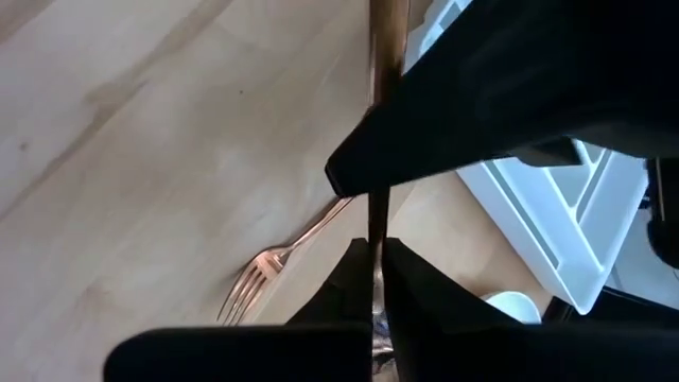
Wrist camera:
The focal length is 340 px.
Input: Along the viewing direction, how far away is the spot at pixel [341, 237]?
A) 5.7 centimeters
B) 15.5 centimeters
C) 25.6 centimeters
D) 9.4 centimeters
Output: C) 25.6 centimeters
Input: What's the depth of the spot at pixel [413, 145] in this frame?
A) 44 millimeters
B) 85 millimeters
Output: B) 85 millimeters
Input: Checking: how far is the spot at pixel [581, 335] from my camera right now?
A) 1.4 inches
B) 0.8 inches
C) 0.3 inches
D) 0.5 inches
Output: A) 1.4 inches
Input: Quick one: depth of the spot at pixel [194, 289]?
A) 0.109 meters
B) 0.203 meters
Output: B) 0.203 meters
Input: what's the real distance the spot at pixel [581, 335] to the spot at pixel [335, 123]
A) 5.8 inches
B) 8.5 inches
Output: B) 8.5 inches
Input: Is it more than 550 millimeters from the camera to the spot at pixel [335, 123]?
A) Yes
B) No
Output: B) No
